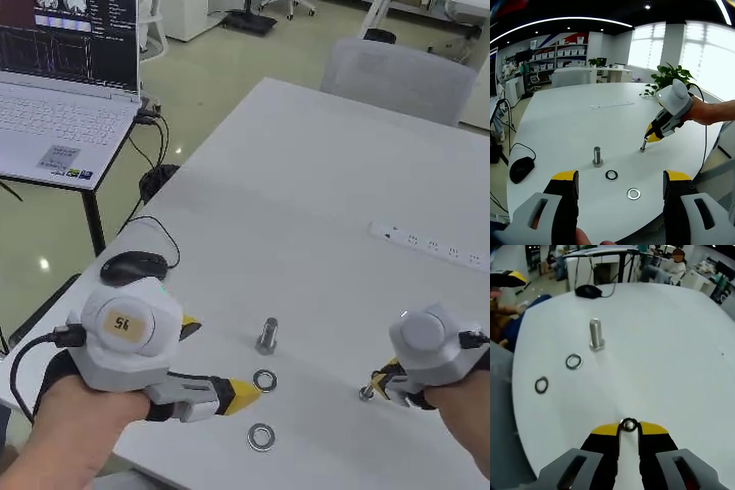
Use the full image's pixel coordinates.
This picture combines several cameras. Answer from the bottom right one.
What's the distance from my viewpoint to the spot at pixel (642, 363)?
(A) 43.9 cm (B) 22.4 cm (C) 86.2 cm (D) 169.3 cm
Answer:
(B) 22.4 cm
checking depth order, the spot at pixel (635, 359) or the small washer seen at (629, 425) nearer the camera?
(A) the small washer seen at (629, 425) (B) the spot at pixel (635, 359)
Answer:
(A) the small washer seen at (629, 425)
does the spot at pixel (568, 434) exceed 10 cm in distance from the camera
(A) No (B) Yes
Answer:
(B) Yes
Estimate, in the real 3D scene, the distance from the spot at pixel (635, 359) to the small washer seen at (629, 425).
(A) 29.0 cm (B) 126.1 cm (C) 60.4 cm (D) 13.9 cm
Answer:
(D) 13.9 cm
How far does the camera sit from the spot at pixel (697, 353)?
(A) 11.3 cm (B) 24.4 cm
Answer:
(B) 24.4 cm
I want the one farther from the camera, the spot at pixel (579, 462) or the spot at pixel (651, 359).
(A) the spot at pixel (579, 462) (B) the spot at pixel (651, 359)
Answer:
(B) the spot at pixel (651, 359)
